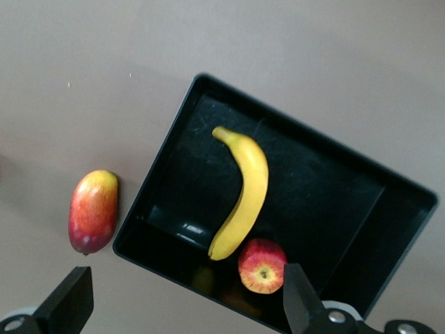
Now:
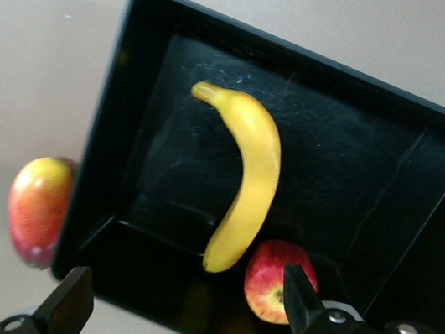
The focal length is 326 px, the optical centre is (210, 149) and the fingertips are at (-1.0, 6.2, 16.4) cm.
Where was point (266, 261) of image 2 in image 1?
[255, 249]
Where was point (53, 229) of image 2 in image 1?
[104, 222]
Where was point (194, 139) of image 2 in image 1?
[209, 165]
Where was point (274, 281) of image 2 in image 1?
[260, 262]
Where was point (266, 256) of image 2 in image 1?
[255, 246]
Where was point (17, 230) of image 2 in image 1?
[76, 222]
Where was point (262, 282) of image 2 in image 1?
[253, 262]
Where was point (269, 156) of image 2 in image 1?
[261, 179]
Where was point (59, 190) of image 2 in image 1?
[110, 194]
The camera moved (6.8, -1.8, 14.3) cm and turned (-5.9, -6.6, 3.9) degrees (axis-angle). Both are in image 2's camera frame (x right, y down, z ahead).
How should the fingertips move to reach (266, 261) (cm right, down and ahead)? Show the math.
Match in image 1: (255, 249)
Lens distortion: small
Without the rotation = (255, 249) rotated by (5.9, 6.6, -3.9) degrees = (298, 211)
Parallax in y = 211 - 261 = -50 px
Pixels from centre = 211 - 149 = 62 px
Depth = (focal length × move down - pixels from centre × move ahead) / parallax = (326 × (-1.8) - 62 × 14.3) / (-50) = (-586.8 - 886.6) / (-50) = -1473.4 / (-50) = 29.5 cm
Right of the camera = (x - centre x) × depth / focal length = (266 - 210) × 29.5 / 326 = 5.1 cm
Down from the camera = (y - centre y) × depth / focal length = (261 - 149) × 29.5 / 326 = 10.1 cm
Offset = (right, down, depth) - fingertips = (5.1, 10.1, 29.5) - (-1.0, 6.2, 16.4) = (6.1, 3.9, 13.1) cm
Would the fingertips close on that exact spot? no
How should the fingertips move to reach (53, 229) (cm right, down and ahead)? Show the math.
Match in image 1: (104, 222)
Lens distortion: small
Without the rotation = (104, 222) rotated by (5.9, 6.6, -3.9) degrees = (149, 191)
Parallax in x = 149 - 53 = 96 px
Pixels from centre = 149 - 210 = -61 px
Depth = (focal length × move right - pixels from centre × move ahead) / parallax = (326 × 6.8 - (-61) × 14.3) / 96 = (2216.8 - (-872.3)) / 96 = 3089.1 / 96 = 32.2 cm
Right of the camera ≈ -15.7 cm
Down from the camera ≈ 8.0 cm
Offset = (right, down, depth) - fingertips = (-15.7, 8.0, 32.2) - (-1.0, 6.2, 16.4) = (-14.7, 1.8, 15.8) cm
Would the fingertips close on that exact spot? no
